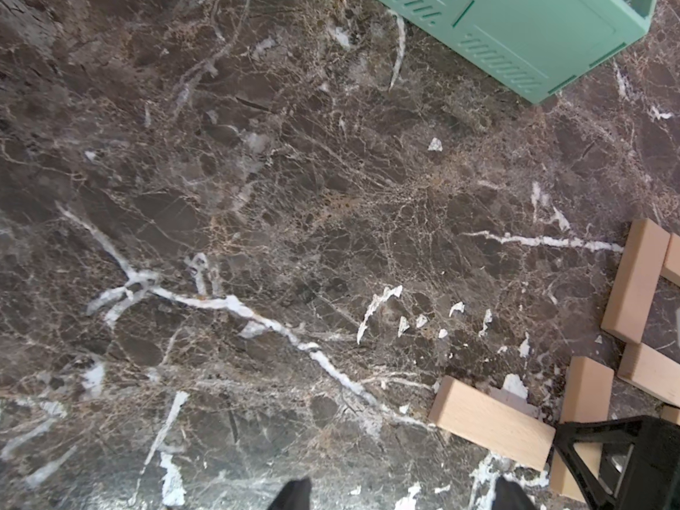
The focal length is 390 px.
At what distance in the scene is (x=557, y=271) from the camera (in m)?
0.271

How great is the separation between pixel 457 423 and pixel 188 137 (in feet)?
0.704

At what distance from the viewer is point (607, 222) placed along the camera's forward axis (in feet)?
0.931

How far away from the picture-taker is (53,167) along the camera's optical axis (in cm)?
21.3

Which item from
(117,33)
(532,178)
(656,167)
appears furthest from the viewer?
(656,167)

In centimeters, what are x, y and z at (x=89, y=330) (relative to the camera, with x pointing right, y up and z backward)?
(-11.7, -3.5, -21.0)

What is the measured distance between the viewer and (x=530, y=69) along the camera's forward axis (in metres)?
0.248

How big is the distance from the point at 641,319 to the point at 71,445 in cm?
36.4

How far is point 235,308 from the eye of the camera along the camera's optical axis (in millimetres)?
224

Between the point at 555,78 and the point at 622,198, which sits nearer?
the point at 555,78

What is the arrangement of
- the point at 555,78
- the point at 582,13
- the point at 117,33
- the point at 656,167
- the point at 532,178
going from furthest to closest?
1. the point at 656,167
2. the point at 532,178
3. the point at 555,78
4. the point at 117,33
5. the point at 582,13

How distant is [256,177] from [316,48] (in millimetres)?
81

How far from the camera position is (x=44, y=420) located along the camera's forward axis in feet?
0.669

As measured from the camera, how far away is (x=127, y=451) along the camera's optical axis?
0.209 metres

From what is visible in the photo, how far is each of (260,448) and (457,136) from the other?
0.708ft

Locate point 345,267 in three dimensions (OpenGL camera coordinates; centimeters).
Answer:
(0.5, -0.8, -23.8)

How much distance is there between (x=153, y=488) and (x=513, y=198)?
267 mm

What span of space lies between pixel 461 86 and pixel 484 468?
243 millimetres

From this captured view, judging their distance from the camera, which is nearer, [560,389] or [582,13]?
[582,13]

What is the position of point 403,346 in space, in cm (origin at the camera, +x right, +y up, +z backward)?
(4.1, -5.4, -24.2)

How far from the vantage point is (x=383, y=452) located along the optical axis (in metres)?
0.235

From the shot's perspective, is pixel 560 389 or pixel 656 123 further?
pixel 656 123

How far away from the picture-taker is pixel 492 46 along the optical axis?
245 millimetres
